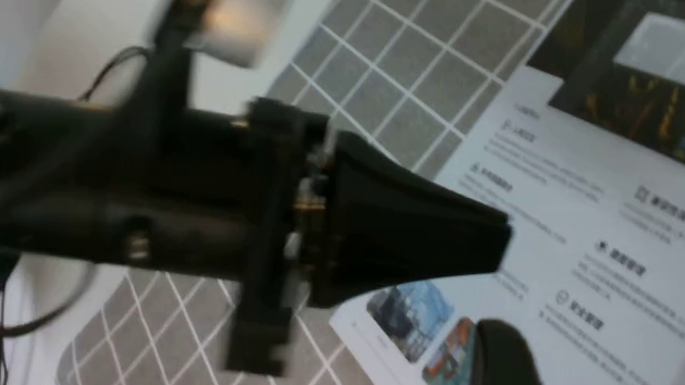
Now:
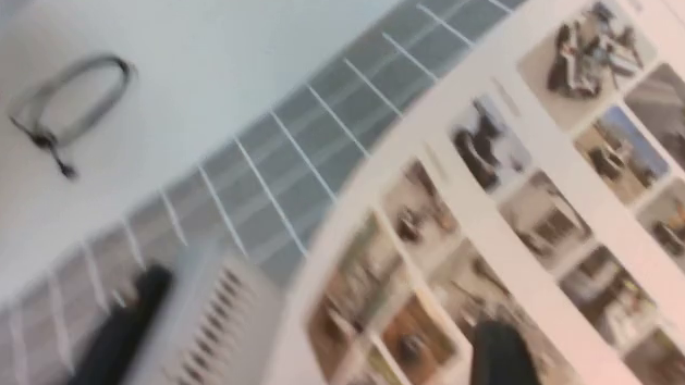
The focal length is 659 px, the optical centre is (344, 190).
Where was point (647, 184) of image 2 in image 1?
out of view
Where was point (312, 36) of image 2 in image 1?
out of view
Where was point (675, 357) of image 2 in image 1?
out of view
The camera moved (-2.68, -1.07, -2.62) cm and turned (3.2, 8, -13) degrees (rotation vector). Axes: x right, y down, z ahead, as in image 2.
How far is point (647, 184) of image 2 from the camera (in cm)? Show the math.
Match in image 1: out of view, so can't triangulate
Estimated depth ≈ 35.2 cm
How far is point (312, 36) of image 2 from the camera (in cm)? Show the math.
Match in image 1: out of view, so can't triangulate
Estimated depth ≈ 59.6 cm
